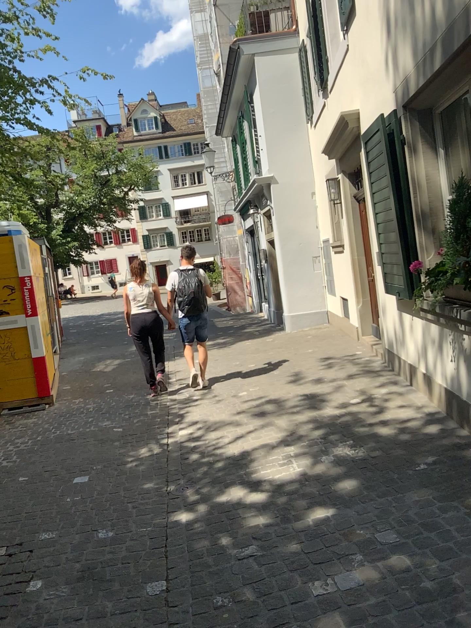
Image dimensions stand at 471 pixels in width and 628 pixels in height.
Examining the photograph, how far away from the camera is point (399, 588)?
2.16 m

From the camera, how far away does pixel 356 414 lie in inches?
173

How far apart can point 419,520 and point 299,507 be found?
669 mm

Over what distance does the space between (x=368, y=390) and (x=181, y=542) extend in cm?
269

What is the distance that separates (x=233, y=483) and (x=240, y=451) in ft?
1.84

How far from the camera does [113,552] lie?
2.86 m

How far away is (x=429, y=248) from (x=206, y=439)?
2416 mm

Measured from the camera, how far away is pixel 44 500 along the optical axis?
3.62 metres

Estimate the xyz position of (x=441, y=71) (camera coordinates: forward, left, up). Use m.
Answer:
(3.28, -1.28, 1.51)

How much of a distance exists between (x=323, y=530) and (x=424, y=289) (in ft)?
7.52

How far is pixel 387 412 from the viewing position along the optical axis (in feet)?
14.0

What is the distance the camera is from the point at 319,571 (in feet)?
7.77

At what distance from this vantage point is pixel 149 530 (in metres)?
3.05

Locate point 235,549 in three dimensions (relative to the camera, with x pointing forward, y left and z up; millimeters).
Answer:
(2682, 5, -1216)

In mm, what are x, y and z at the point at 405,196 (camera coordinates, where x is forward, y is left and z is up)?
(4180, -1344, 925)

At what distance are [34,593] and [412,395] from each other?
3299mm

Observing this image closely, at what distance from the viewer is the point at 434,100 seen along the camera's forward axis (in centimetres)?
380

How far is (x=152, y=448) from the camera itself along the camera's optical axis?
4.39m
